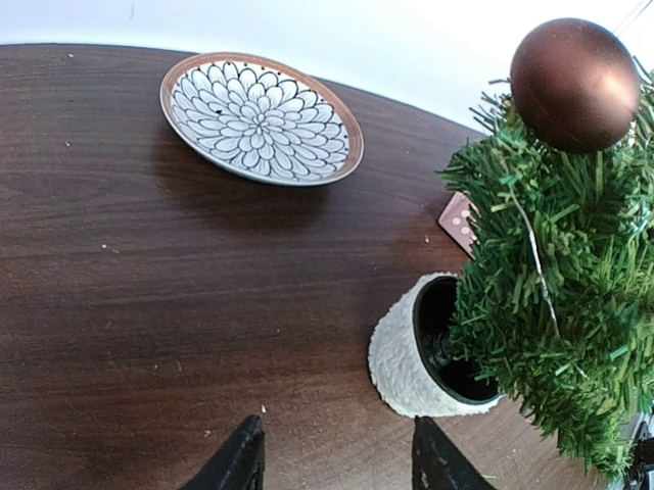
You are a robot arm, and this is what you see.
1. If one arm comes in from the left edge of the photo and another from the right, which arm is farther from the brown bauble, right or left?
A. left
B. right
A
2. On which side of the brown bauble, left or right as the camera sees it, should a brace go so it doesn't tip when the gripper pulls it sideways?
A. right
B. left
B
